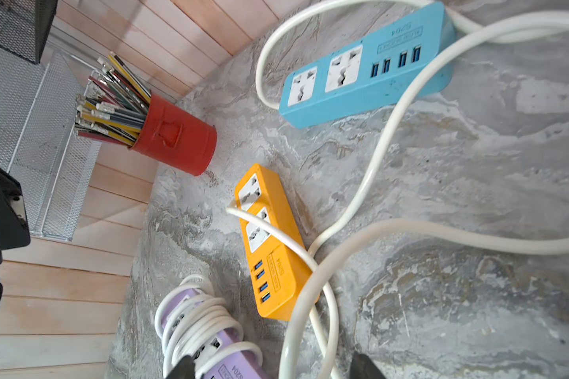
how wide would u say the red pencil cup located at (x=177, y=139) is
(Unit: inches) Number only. 4.4
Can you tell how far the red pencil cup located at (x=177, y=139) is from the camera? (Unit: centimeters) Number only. 41.4
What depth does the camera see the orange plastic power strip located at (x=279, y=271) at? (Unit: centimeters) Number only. 22.8
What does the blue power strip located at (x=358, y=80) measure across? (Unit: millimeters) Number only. 60
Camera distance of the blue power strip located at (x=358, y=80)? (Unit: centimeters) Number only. 22.1
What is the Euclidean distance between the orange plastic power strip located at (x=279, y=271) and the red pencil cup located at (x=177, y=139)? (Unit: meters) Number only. 0.290
